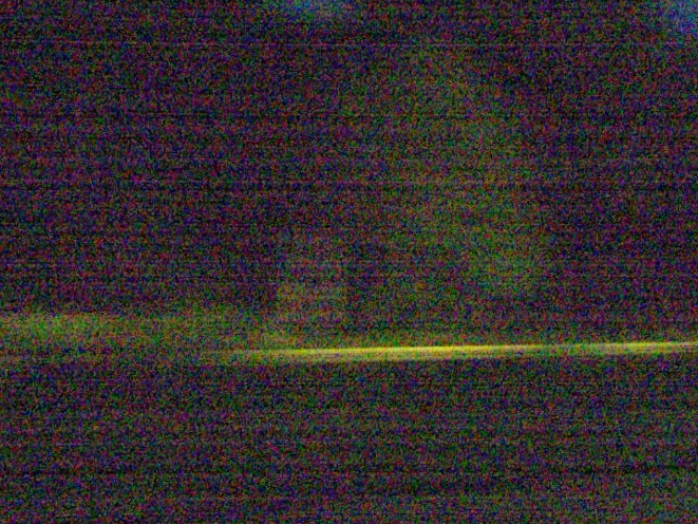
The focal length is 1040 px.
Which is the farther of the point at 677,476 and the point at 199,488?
the point at 677,476

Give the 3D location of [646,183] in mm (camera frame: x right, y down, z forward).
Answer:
(10327, -2637, 35487)

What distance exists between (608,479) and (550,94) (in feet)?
107

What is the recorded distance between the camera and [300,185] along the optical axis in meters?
29.8

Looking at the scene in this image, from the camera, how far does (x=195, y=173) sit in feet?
95.6

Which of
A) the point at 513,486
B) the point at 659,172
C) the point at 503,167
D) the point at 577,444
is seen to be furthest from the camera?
the point at 659,172

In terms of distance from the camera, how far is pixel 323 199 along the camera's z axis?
28.0 m

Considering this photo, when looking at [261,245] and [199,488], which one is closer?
[199,488]

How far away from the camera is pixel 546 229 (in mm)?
35554

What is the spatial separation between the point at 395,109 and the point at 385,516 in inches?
1028

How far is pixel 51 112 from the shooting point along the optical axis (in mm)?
30231

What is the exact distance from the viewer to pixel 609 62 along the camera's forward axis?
32617 millimetres

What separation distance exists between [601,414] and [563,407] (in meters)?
0.34

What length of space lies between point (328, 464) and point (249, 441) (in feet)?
0.95

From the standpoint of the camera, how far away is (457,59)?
1137 inches

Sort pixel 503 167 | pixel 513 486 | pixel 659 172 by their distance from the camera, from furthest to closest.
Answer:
pixel 659 172 > pixel 503 167 > pixel 513 486

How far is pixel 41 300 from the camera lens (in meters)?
24.6

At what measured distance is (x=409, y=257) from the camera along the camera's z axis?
2767cm

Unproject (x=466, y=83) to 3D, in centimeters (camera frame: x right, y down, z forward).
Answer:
(345, -497, 3020)

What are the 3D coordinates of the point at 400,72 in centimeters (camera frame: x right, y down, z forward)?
(157, -539, 3083)

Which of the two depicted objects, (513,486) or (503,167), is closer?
(513,486)

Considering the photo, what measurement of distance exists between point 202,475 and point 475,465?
0.97m

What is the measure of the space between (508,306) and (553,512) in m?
27.7
